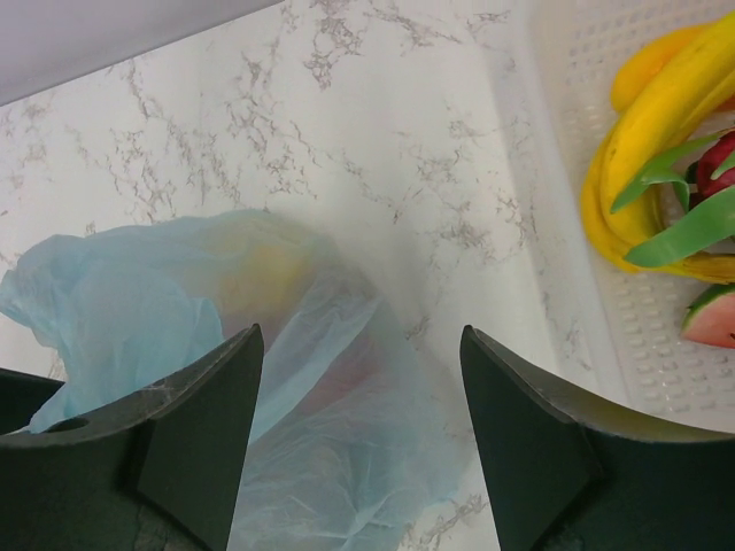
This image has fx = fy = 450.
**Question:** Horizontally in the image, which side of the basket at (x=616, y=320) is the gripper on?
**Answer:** left

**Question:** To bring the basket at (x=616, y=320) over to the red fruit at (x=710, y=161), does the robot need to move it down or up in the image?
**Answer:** up

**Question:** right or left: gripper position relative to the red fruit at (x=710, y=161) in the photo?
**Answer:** left

